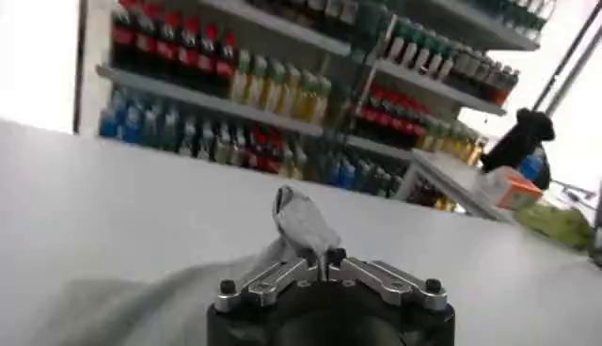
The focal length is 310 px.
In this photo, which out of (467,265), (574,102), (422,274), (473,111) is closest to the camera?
(422,274)

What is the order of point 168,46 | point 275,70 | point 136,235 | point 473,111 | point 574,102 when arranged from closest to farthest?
point 136,235 < point 168,46 < point 275,70 < point 473,111 < point 574,102

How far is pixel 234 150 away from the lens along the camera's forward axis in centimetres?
131.4

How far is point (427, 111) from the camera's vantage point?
5.161 ft

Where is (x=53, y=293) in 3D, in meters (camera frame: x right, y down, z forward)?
(-0.200, 0.094, 0.248)

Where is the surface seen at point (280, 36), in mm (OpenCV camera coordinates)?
(-101, -673, 1477)

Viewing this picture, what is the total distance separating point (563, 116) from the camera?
2.63 m

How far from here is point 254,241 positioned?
1.304 feet

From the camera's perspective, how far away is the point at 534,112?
4.641ft

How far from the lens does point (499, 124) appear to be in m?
1.83

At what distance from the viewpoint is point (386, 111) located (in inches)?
57.51

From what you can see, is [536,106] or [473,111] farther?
[473,111]

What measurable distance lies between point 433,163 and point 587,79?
2275 mm

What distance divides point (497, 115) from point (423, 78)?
56.9 cm

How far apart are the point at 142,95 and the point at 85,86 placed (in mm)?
304

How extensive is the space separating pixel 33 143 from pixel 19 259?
23.1 cm

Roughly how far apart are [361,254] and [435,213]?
345 millimetres

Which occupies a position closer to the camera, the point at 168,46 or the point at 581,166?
the point at 168,46

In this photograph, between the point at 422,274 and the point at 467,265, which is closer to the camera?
the point at 422,274

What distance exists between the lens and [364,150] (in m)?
1.72

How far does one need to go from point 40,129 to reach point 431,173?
1238 millimetres

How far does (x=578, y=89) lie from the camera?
253.2 cm

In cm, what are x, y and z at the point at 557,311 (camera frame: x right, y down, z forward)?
(42.3, 22.3, 51.1)
